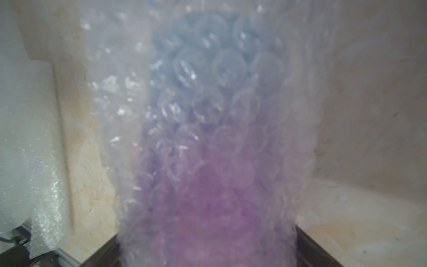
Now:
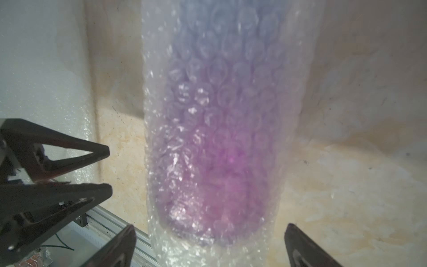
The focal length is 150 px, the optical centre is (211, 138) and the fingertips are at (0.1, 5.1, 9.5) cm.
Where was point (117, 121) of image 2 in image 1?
[87, 179]
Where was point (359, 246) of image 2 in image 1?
out of view
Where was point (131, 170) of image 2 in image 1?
[103, 228]
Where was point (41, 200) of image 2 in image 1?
out of view
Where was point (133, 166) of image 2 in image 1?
[105, 225]
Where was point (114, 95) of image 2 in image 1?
[84, 154]
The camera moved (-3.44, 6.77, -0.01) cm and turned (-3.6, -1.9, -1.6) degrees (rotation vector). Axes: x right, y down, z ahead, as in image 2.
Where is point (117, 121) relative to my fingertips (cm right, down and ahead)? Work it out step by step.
Same point in image 1: (87, 179)
Lens distortion: small, but non-square pixels can throw off triangulation
Depth by eye ≈ 25.4 cm
Right of the camera = (x - centre x) · depth / focal length = (117 - 211) · 25.4 / 150 = -15.9 cm
Down from the camera = (y - centre y) · depth / focal length = (121 - 138) · 25.4 / 150 = -2.9 cm
Offset = (right, down, depth) - fingertips = (-15.9, -2.9, 25.4) - (0.1, 5.1, 9.5) = (-16.0, -8.0, 15.9) cm
Between the fingers? no
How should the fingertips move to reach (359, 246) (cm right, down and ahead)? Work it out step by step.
Same point in image 1: out of view, so can't triangulate
Depth by eye ≈ 15.0 cm
Right of the camera ≈ 14.9 cm
Down from the camera ≈ 10.0 cm
Offset = (right, down, depth) - fingertips = (14.9, 10.0, 15.0) - (0.1, 5.1, 9.5) = (14.8, 4.9, 5.5) cm
Between the fingers? no
